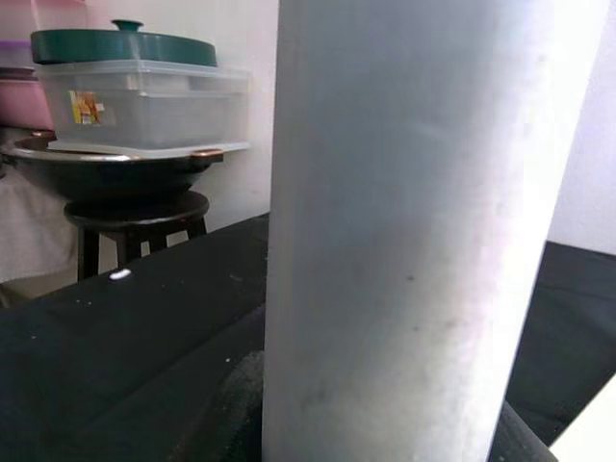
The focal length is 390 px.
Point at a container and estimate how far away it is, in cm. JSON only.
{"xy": [129, 103], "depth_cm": 65.5}
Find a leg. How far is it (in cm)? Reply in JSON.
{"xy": [89, 238], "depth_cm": 75.3}
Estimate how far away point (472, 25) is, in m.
0.046
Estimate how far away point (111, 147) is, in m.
0.696
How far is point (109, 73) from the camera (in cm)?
65.2
